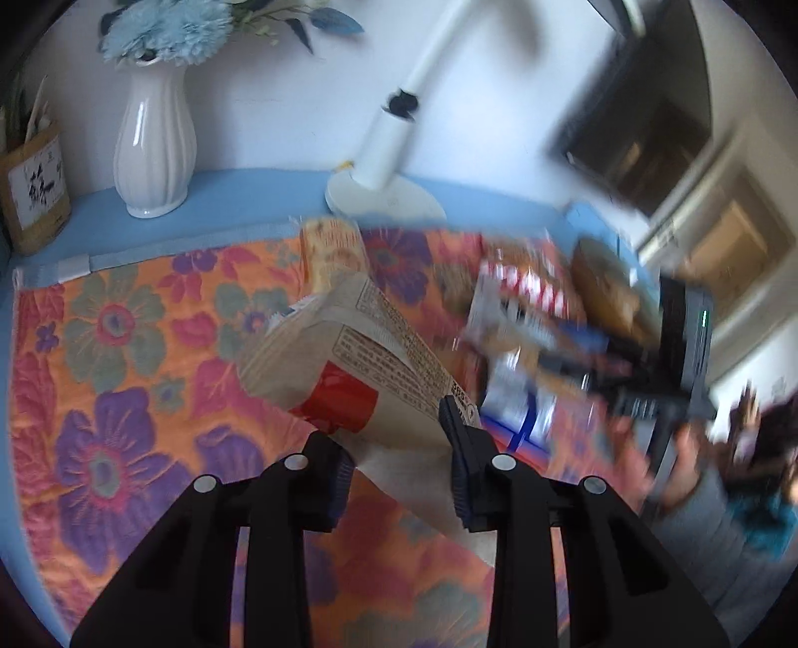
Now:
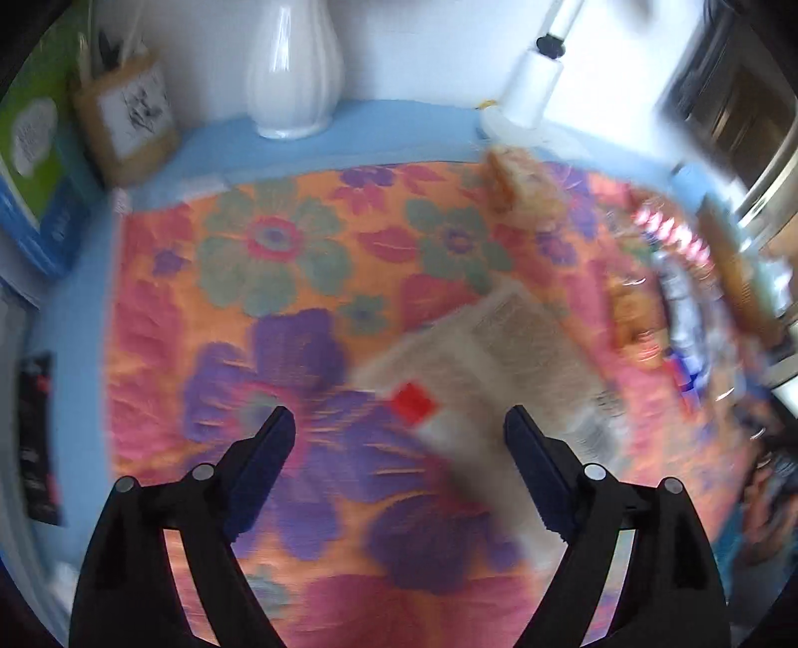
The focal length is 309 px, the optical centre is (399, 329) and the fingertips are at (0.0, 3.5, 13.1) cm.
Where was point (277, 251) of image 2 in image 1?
[115, 336]
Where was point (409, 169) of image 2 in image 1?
[231, 252]
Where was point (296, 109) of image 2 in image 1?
[149, 191]
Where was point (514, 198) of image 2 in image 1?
[310, 278]
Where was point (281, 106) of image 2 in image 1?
[137, 188]
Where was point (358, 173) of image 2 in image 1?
[187, 258]
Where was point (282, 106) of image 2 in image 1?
[138, 187]
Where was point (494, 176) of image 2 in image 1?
[302, 254]
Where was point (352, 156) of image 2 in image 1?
[189, 238]
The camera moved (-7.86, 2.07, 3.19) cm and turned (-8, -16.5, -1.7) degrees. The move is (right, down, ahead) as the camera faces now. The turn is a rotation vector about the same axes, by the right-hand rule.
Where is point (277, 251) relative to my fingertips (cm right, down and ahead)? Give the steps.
In image 1: (115, 336)
Lens distortion: too large to triangulate
Estimated depth ≈ 16.4 cm
Right of the camera ≈ -7.0 cm
Down from the camera ≈ -4.4 cm
Offset = (right, down, depth) - fingertips = (-7.0, -4.4, 16.4) - (0.0, 3.5, 13.1) = (-7.0, -7.9, 3.3) cm
Between the fingers? no
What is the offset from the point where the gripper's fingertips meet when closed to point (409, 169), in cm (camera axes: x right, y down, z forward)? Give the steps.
In image 1: (231, 252)
Lens distortion: too large to triangulate
Estimated depth ≈ 21.5 cm
Right of the camera ≈ 0.8 cm
Down from the camera ≈ -12.3 cm
Offset = (right, down, depth) - fingertips = (0.8, -12.3, 21.5) - (0.0, 3.5, 13.1) = (0.8, -15.8, 8.4) cm
Between the fingers? no
